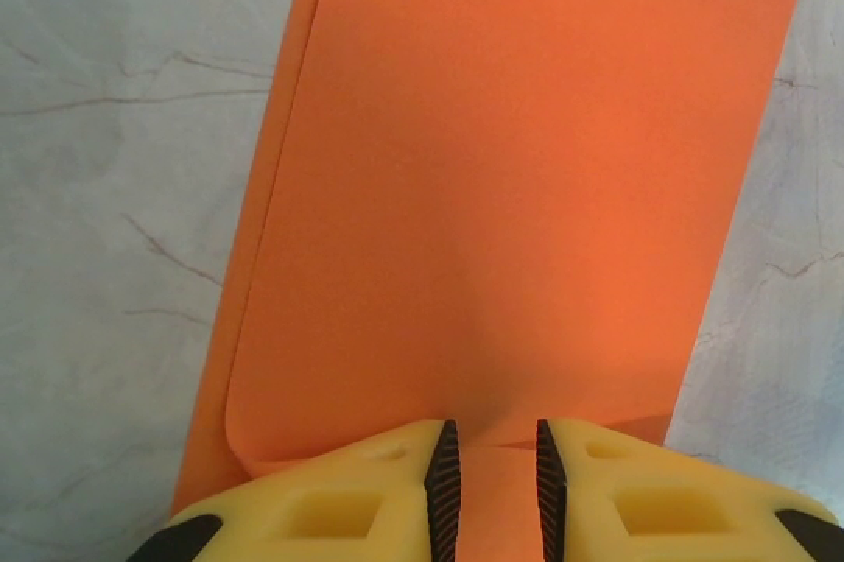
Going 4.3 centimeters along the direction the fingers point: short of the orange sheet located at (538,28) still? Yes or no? No
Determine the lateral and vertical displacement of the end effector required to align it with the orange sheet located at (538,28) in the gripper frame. Right by 0.7 centimeters, up by 5.8 centimeters
